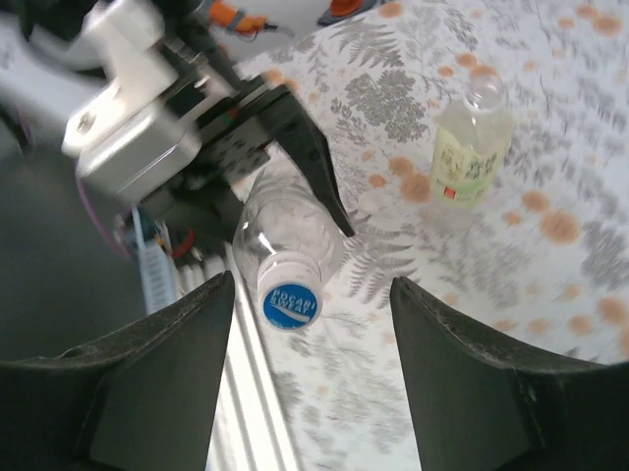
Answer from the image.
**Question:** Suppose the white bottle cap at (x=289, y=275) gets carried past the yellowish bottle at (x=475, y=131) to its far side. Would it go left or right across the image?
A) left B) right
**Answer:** B)

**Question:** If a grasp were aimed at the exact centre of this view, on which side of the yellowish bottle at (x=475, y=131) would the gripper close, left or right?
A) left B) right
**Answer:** A)

